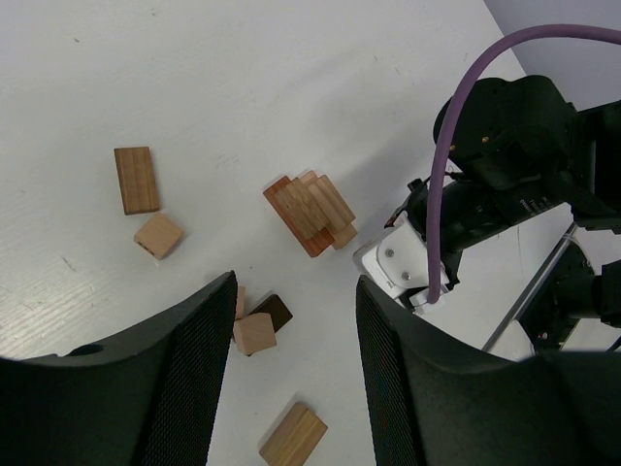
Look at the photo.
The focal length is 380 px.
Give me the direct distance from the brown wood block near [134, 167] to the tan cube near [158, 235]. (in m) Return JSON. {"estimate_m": 0.069}
